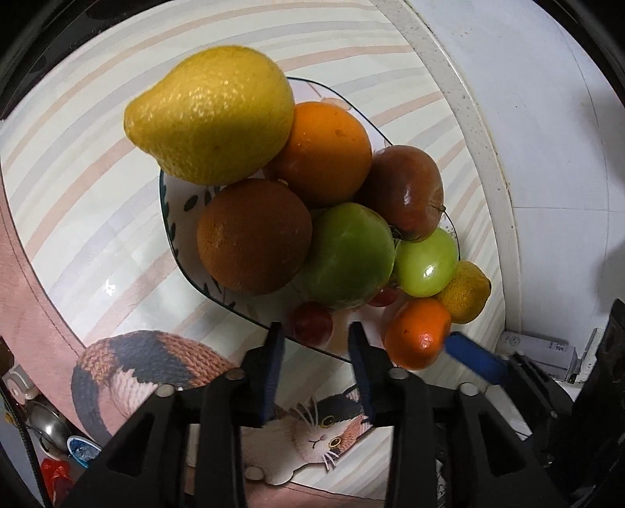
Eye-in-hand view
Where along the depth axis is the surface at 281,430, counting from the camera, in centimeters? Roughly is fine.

In this image, the depth of the surface at 281,430 is roughly 17 cm.

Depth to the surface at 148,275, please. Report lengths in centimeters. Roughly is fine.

The range from the camera to the surface at 148,275 is 12 cm.

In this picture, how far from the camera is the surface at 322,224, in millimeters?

Measured from the camera, the surface at 322,224 is 117 mm away.

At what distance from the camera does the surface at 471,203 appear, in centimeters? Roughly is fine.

The camera sees the surface at 471,203 at a depth of 28 cm.

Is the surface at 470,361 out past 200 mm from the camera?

no

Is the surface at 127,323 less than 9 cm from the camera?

no

